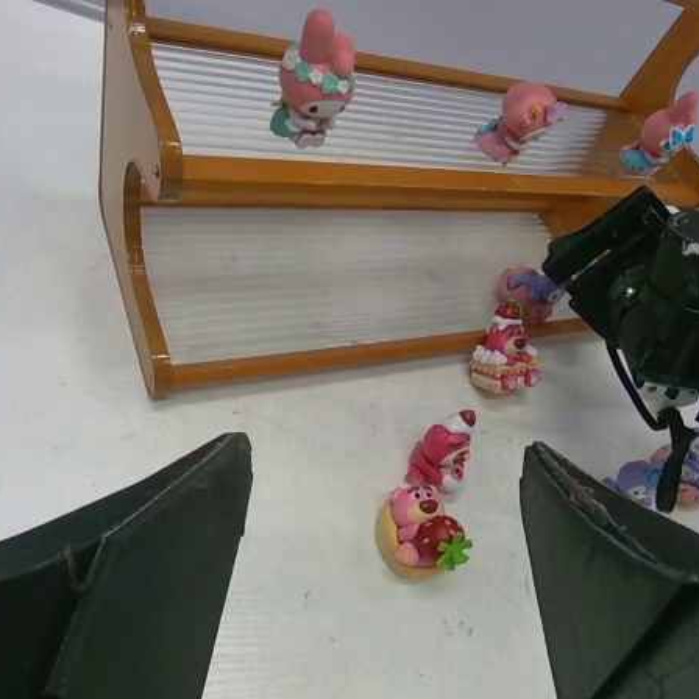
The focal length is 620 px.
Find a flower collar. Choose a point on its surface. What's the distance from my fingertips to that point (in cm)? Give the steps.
Where the fingertips would meet: at (383, 452), depth: about 14.9 cm
Flower collar: at (305, 70), depth: about 32.8 cm
Forward = object depth - fingertip depth = 32.8 - 14.9 = 17.9 cm
Right of the fingertips: about -4.8 cm
Down from the fingertips: about -18.4 cm
Distance = sqrt(forward^2 + right^2 + down^2) = sqrt(17.9^2 + (-4.8)^2 + (-18.4)^2) = 26.1 cm
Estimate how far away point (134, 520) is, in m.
0.091
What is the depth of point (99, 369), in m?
0.406
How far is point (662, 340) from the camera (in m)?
0.385
